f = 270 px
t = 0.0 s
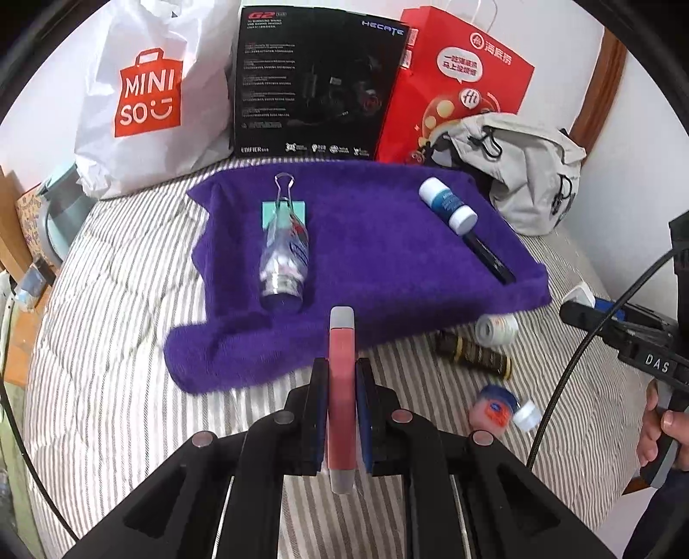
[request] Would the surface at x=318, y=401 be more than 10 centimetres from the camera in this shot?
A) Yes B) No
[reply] B
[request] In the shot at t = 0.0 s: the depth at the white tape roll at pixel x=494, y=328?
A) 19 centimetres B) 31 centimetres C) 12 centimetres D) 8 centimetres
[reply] A
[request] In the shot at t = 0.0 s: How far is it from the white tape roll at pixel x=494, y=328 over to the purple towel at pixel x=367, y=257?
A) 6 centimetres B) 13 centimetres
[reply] B
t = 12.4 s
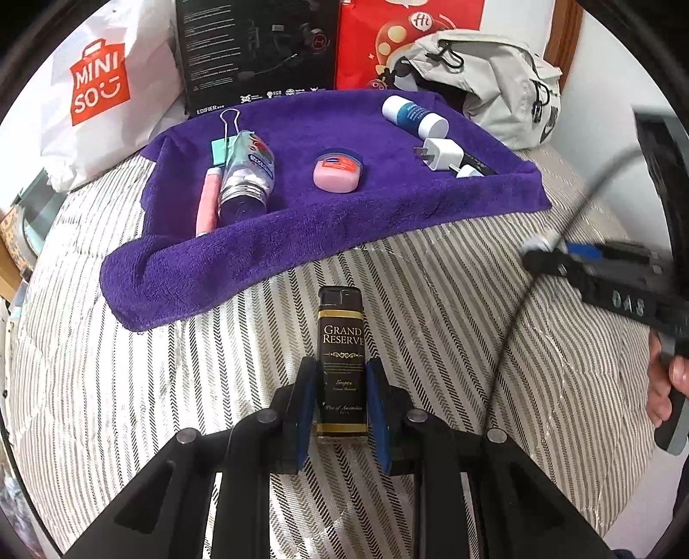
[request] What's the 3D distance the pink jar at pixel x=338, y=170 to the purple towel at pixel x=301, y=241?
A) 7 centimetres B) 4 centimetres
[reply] A
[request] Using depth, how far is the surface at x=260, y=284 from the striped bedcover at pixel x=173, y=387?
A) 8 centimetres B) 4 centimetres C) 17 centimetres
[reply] A
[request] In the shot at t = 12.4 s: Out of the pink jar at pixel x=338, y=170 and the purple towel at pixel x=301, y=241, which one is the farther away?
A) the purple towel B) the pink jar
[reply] B
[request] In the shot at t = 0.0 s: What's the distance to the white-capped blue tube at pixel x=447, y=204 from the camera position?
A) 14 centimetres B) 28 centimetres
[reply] B
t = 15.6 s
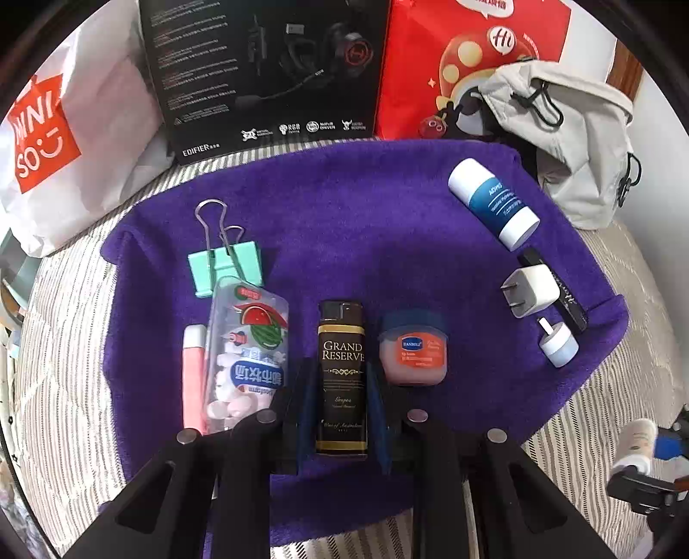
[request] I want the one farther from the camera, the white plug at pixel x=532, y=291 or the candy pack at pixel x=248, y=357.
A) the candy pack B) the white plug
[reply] B
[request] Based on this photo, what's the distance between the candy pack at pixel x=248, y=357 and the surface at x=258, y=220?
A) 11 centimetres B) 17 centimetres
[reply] A
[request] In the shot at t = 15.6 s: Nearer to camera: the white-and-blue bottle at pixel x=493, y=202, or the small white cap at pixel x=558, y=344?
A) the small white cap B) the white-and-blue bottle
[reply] A
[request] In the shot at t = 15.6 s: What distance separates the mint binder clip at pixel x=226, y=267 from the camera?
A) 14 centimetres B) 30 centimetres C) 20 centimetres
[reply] A
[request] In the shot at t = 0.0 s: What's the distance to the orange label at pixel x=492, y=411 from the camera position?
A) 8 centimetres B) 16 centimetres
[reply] B
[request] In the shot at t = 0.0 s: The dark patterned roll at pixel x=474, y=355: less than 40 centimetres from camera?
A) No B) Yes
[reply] B
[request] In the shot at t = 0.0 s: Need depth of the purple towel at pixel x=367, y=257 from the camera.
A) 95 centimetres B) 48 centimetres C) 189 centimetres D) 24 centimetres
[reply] D
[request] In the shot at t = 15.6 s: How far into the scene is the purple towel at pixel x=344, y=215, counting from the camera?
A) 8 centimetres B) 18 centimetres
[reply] B
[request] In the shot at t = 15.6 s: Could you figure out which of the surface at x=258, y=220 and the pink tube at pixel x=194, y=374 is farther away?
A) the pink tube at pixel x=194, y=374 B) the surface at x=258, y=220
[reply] B
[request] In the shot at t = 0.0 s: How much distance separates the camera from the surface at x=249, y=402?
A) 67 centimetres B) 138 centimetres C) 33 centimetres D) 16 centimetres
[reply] D
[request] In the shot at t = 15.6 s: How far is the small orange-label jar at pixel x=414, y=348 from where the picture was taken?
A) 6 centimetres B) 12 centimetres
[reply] B
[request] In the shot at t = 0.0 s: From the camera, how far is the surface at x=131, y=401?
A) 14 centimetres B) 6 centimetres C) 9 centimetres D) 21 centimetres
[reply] A
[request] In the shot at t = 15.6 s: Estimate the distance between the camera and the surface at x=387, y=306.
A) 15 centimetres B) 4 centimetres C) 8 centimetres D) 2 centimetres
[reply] A
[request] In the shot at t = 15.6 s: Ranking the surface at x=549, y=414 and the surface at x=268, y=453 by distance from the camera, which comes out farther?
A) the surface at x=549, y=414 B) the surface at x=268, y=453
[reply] A
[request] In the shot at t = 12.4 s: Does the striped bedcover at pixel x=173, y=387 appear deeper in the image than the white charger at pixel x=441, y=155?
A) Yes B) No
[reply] B
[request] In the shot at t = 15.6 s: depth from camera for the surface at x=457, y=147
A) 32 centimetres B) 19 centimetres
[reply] B
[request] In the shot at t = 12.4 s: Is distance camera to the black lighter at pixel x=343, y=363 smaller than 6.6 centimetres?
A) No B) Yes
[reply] A
